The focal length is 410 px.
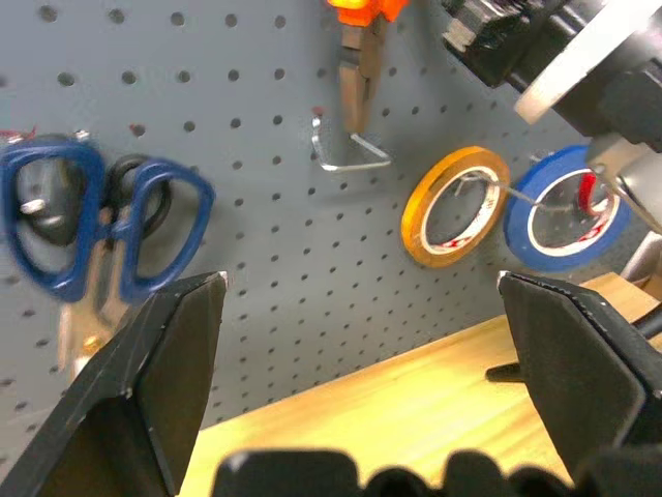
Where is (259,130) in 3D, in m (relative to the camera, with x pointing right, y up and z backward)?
(-0.040, 0.068, -0.228)

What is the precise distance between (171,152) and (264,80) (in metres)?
0.062

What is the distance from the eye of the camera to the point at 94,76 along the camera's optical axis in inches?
7.08

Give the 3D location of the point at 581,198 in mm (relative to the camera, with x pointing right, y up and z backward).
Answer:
(249, 54, -399)

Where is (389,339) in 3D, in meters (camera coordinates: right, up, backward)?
(0.061, -0.088, -0.419)

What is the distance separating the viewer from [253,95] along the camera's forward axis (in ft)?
0.708

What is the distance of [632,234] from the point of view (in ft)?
1.753

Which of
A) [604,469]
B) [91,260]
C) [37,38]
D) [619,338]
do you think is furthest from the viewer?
[91,260]

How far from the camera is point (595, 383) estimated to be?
7.1cm

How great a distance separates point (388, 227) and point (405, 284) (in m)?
0.078

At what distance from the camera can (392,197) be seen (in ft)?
0.992

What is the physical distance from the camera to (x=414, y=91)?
257mm

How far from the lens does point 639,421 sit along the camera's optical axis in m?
0.062

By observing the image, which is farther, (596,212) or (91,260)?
(596,212)

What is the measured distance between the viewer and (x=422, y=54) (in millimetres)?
244

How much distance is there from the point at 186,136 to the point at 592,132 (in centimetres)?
18.4

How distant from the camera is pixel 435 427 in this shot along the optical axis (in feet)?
1.253

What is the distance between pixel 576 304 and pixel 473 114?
243 millimetres

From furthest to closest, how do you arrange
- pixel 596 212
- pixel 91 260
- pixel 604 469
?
pixel 596 212 > pixel 91 260 > pixel 604 469

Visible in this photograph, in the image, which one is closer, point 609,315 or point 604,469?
point 604,469

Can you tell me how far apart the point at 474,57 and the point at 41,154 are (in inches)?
6.75

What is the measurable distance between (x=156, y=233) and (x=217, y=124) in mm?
73

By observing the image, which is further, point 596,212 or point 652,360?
point 596,212
